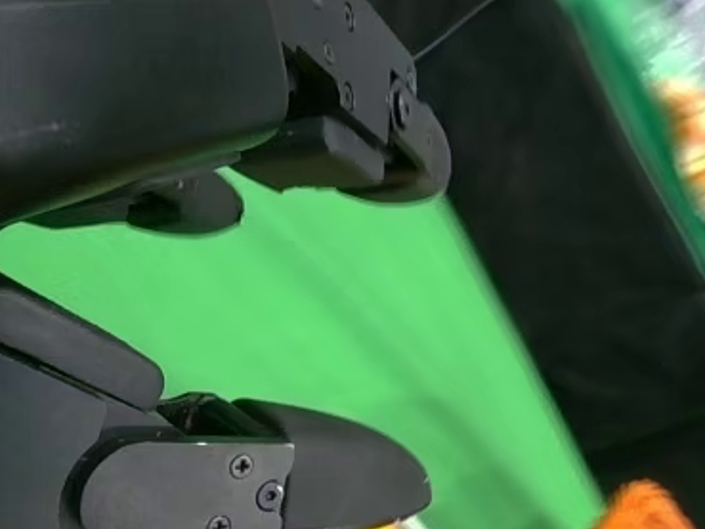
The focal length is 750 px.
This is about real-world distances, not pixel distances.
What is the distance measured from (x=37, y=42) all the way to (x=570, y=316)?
76.3cm

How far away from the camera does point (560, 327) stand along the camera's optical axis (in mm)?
794

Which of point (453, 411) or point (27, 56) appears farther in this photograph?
point (453, 411)

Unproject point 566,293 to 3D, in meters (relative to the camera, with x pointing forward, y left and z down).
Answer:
(0.787, -0.220, 0.031)

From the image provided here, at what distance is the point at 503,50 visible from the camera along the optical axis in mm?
779

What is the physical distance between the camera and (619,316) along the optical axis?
768 mm

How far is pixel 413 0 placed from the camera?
0.809 m

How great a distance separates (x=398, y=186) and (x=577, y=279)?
0.663 metres

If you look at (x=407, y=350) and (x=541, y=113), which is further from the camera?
(x=541, y=113)

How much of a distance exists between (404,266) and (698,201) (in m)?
0.450

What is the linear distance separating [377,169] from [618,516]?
0.272 meters

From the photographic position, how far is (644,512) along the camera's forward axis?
1.234ft

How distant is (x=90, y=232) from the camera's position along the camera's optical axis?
11.55 inches

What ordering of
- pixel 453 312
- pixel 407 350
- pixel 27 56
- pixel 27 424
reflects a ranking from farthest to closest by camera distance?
pixel 453 312
pixel 407 350
pixel 27 424
pixel 27 56

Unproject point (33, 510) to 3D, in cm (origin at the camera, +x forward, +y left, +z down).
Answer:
(9.5, 4.3, 3.3)

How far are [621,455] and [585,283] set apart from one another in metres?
0.182

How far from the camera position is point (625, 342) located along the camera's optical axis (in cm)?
76.9

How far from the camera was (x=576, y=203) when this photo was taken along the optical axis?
2.527 feet

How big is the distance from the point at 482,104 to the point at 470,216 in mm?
116

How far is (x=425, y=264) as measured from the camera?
1.603 ft

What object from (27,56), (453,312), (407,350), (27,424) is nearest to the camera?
(27,56)

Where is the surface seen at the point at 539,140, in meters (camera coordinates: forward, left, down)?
(0.777, -0.187, -0.123)

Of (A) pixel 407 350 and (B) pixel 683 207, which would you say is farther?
(B) pixel 683 207
